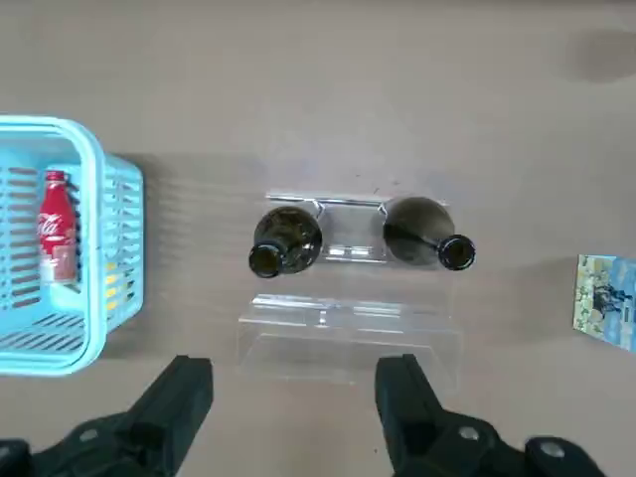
Moving the basket at (56,327) away from the photo's centre by pushing: which side is the pusher on, right or left?
=> right
Suppose the bottle at (56,219) and a cup placed at the exact middle of the image trade positions. Which way does the cup travel, right or left?
=> left
If the image were mistakenly rotated 180 degrees, which side of centre would the basket at (56,327) land on, left or right?
=> right
